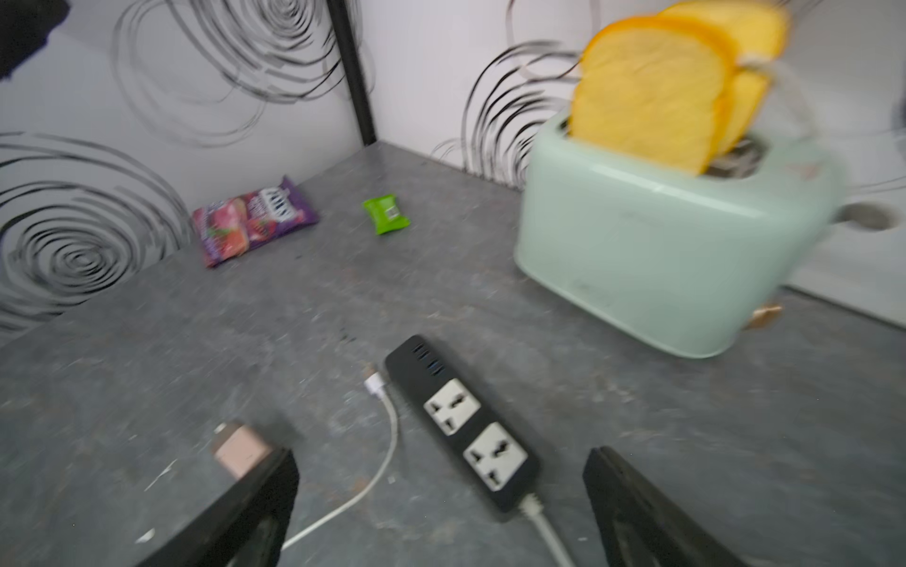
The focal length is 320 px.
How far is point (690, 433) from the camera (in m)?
0.27
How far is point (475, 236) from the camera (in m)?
0.46
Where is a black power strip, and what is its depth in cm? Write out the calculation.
Position in the image: (492, 453)
Edge pixels: (399, 347), (526, 493)
Size in the image = √((526 - 399)² + (493 - 347)²) = 194 px
Actual size ≈ 15.5 cm
Distance = focal length · actual size / size in the image = 320 · 15.5 / 194 = 25.6 cm
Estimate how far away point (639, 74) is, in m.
0.22
